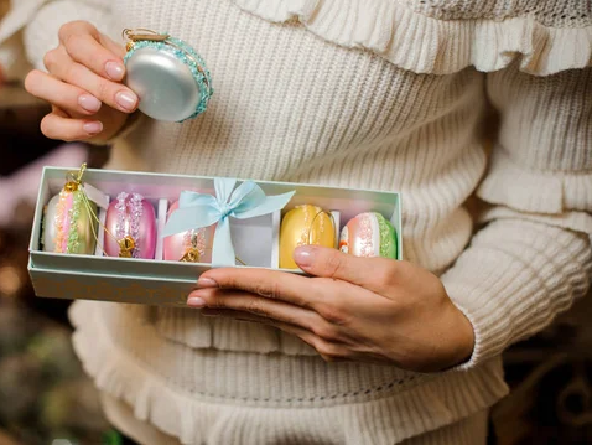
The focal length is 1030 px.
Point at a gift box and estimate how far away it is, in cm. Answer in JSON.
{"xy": [166, 272], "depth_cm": 61.8}
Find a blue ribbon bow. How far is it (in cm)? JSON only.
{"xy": [222, 212], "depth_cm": 63.7}
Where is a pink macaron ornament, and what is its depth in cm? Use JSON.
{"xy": [130, 227], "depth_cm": 64.9}
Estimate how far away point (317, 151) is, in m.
0.664
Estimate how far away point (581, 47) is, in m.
0.627
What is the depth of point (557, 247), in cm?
69.2
